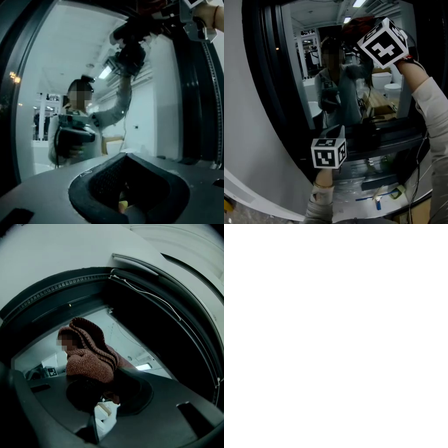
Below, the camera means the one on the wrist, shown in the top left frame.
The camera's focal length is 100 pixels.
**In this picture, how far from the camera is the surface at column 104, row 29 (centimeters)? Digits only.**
151

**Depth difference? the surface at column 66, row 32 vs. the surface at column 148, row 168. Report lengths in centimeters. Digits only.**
150

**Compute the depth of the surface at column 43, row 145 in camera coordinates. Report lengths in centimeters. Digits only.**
243

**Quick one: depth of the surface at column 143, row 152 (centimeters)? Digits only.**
278

